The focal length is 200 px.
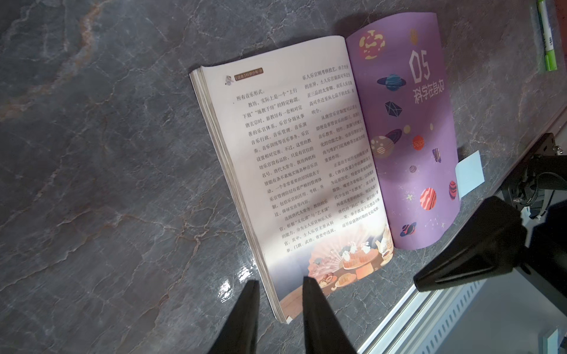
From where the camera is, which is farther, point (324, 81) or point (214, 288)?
point (324, 81)

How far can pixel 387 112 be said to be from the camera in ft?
0.74

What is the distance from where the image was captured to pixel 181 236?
18.6cm

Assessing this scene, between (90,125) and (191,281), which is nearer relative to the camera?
(90,125)

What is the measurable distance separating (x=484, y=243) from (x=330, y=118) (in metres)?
0.17

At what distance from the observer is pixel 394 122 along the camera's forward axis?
228 millimetres

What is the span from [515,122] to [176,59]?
59.6 cm

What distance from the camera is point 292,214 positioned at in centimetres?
22.6

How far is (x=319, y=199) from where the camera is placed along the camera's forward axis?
0.760 ft

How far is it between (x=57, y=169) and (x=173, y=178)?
81mm

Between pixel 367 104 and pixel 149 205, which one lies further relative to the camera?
pixel 367 104

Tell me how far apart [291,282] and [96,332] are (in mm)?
178

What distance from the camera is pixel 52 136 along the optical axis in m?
0.15

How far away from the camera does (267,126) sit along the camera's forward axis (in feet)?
0.69

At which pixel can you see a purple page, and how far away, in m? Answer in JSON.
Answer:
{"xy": [408, 128], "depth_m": 0.229}

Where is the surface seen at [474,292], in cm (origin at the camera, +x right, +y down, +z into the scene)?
(34.6, 19.7, 35.6)

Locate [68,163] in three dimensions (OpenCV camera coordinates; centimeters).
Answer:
(-16.8, -0.8, 15.5)

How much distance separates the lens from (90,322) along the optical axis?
16.4cm
